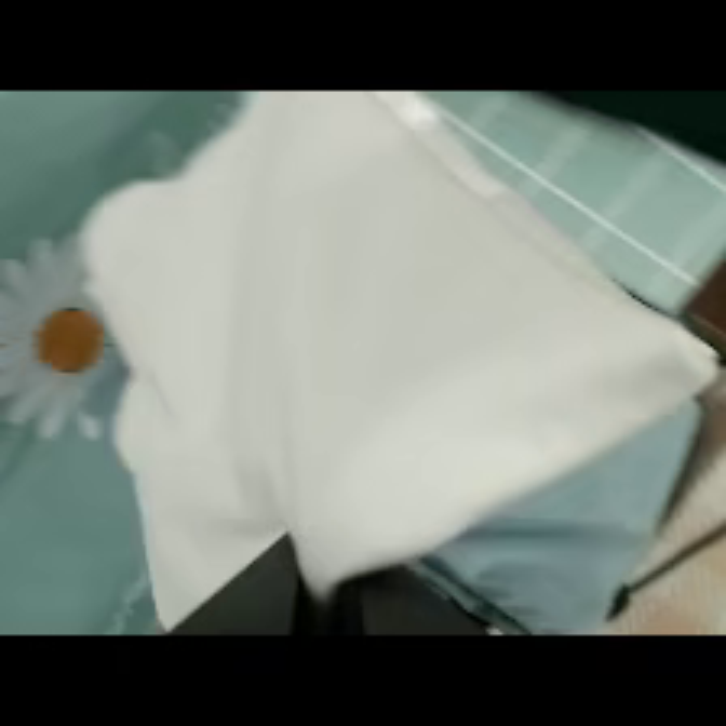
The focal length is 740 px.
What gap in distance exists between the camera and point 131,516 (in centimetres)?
49.8

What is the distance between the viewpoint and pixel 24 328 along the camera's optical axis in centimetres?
48.0

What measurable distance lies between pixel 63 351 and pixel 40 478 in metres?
0.086

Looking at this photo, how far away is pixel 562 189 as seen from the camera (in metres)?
0.472

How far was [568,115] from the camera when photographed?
1.526ft

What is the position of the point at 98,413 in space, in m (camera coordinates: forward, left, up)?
(0.485, 0.141, -0.006)

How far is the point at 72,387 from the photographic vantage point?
483mm

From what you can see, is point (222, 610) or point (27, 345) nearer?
point (222, 610)

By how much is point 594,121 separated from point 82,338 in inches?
13.82

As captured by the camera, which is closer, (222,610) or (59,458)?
(222,610)

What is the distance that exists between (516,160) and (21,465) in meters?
0.376

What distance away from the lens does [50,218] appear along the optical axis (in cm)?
47.0

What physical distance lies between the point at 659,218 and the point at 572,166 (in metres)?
0.066

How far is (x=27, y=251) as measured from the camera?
47.4 centimetres

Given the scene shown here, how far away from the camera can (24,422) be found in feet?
1.596

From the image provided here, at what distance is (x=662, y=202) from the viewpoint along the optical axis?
475 millimetres

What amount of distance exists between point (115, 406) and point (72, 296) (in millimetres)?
75

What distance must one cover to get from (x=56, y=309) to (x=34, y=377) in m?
0.047

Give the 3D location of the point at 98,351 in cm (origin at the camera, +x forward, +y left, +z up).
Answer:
(47.7, 13.9, 3.3)

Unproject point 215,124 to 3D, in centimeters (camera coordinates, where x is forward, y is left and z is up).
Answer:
(46.0, 6.2, 17.3)

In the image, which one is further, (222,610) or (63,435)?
(63,435)
